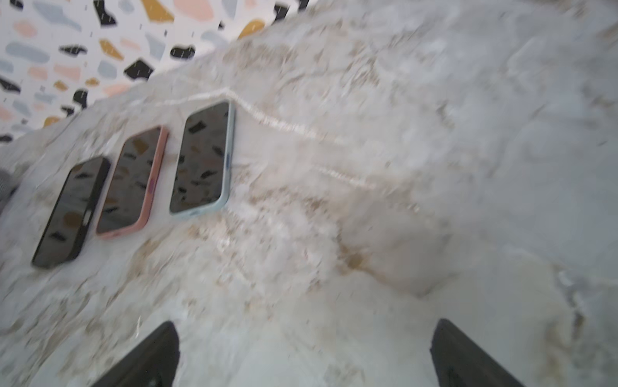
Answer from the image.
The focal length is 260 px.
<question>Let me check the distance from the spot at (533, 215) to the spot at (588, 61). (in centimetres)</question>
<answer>About 14.7 centimetres</answer>
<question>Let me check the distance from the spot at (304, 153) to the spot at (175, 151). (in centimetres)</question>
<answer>About 19.2 centimetres</answer>
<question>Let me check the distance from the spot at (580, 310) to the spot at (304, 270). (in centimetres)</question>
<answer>About 17.7 centimetres</answer>
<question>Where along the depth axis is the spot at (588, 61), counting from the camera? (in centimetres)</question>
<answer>About 22.1 centimetres</answer>
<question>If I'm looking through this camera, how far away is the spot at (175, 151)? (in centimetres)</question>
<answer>About 35.2 centimetres</answer>
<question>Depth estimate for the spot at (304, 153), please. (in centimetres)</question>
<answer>About 27.7 centimetres</answer>
